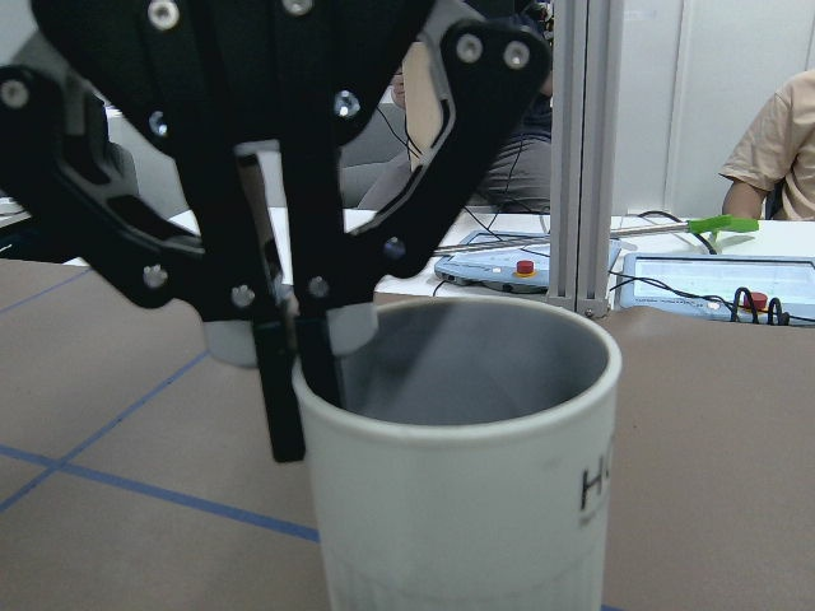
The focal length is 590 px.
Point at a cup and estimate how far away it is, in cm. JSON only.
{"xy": [460, 470], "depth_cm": 13.5}
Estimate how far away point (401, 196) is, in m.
0.147
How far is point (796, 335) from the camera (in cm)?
60.7
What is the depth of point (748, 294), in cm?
70.6
